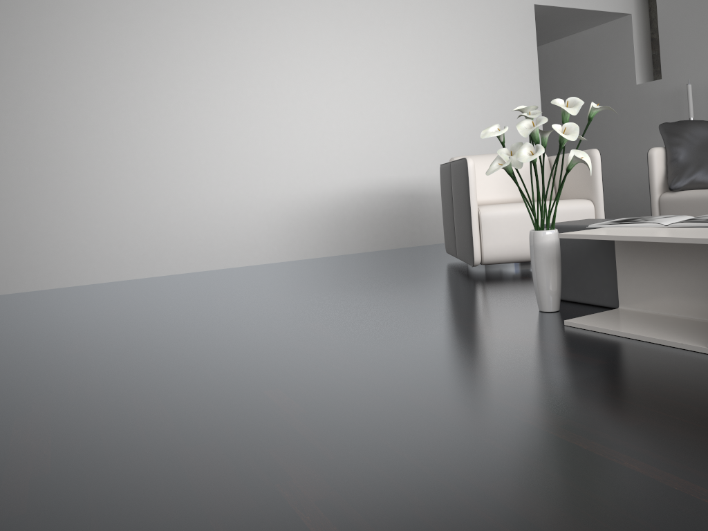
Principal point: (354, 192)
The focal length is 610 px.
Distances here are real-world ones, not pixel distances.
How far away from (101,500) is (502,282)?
236 cm

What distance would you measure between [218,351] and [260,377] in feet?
1.27

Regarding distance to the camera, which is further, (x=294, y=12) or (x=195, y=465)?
(x=294, y=12)

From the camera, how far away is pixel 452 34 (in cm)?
562

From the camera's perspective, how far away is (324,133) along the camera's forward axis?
5018mm

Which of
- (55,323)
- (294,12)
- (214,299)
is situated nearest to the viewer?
(55,323)

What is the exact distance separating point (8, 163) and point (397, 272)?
2.65m

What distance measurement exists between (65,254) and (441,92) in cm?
337

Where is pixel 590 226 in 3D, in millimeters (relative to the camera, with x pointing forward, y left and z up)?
(2240, -869, -125)

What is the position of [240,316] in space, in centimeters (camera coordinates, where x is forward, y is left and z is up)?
(266, 49, -54)

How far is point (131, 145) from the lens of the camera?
14.3 feet

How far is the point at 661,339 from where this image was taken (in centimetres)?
177

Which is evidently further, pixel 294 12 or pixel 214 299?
pixel 294 12

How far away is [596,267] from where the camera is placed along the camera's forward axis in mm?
2345

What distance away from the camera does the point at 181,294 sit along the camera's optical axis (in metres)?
3.42

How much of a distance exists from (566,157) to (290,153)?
2146 millimetres

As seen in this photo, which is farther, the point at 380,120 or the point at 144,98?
the point at 380,120

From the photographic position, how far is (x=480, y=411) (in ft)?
4.42

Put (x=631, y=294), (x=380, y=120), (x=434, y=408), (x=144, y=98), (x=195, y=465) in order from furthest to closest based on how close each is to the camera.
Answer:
(x=380, y=120), (x=144, y=98), (x=631, y=294), (x=434, y=408), (x=195, y=465)

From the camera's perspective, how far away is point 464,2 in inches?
224

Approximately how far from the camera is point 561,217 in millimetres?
3362

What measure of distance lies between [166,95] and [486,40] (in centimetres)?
303

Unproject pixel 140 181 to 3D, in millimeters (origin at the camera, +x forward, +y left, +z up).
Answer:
(4372, 1532, 79)
